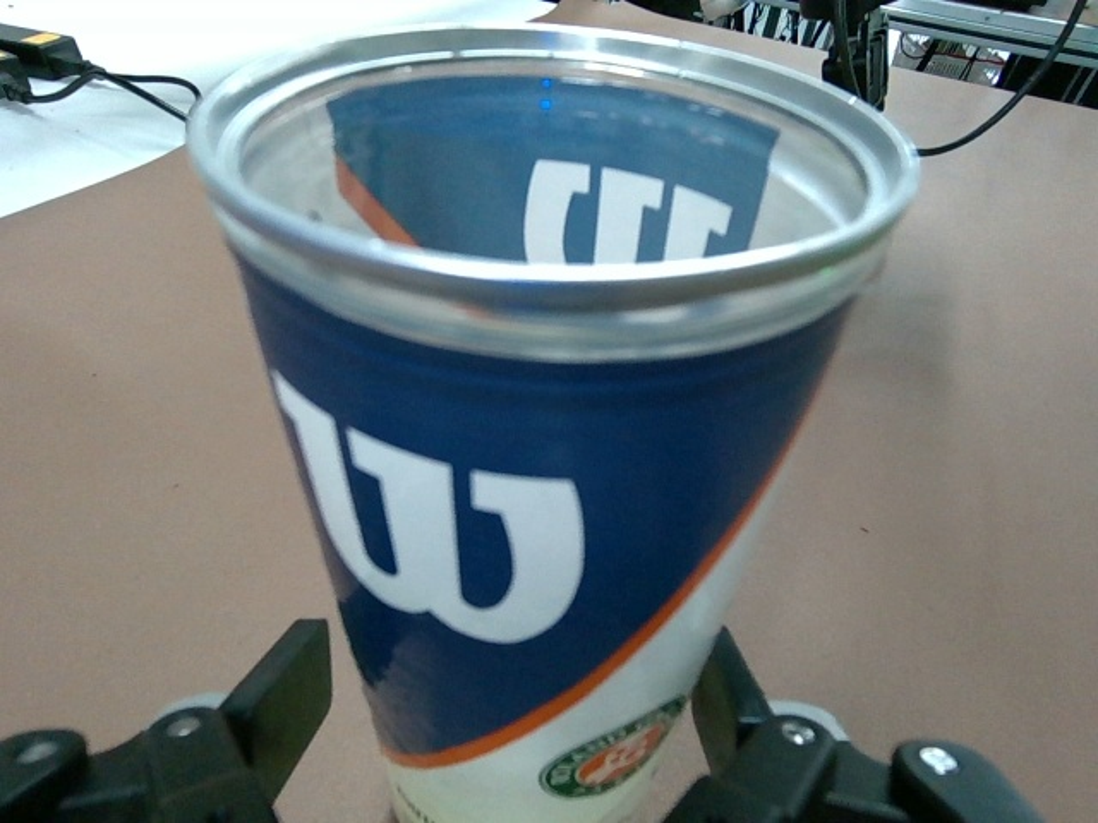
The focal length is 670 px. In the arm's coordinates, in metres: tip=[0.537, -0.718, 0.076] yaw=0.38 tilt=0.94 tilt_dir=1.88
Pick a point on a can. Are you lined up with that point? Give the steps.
Can: pixel (505, 472)
Where the gripper would land if it went straight down: (503, 786)
Error right in the image: about -0.004 m
Error up in the image: about -0.031 m (as if seen from straight overhead; perspective puts the point's pixel above the landing spot)
Image right, in the arm's axes = (cos(yaw), sin(yaw)) = (cos(0.38), sin(0.38)) = (0.929, 0.371)
Image up, in the arm's axes = (-sin(yaw), cos(yaw)) = (-0.371, 0.929)
Move = error right * image right + error up * image up = -0.004 * (0.929, 0.371) + (-0.031) * (-0.371, 0.929) = (0.008, -0.030) m
Goal = tip + move = (0.537, -0.718) + (0.008, -0.030) = (0.545, -0.748) m
Length of the move = sqrt(0.008^2 + (-0.030)^2) = 0.031 m
Lined up (within 0.02 m)? 0.031 >= 0.02, so no
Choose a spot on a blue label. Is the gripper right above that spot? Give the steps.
Blue label: pixel (551, 498)
Where the gripper would land if it went straight down: (503, 786)
Error right in the image: about 0.002 m
Error up in the image: about -0.031 m (as if seen from straight overhead; perspective puts the point's pixel above the landing spot)
Image right, in the arm's axes = (cos(yaw), sin(yaw)) = (cos(0.38), sin(0.38)) = (0.929, 0.371)
Image up, in the arm's axes = (-sin(yaw), cos(yaw)) = (-0.371, 0.929)
Move = error right * image right + error up * image up = 0.002 * (0.929, 0.371) + (-0.031) * (-0.371, 0.929) = (0.013, -0.028) m
Goal = tip + move = (0.537, -0.718) + (0.013, -0.028) = (0.550, -0.746) m
Length of the move = sqrt(0.013^2 + (-0.028)^2) = 0.031 m
Lined up (within 0.02 m)? 0.031 >= 0.02, so no
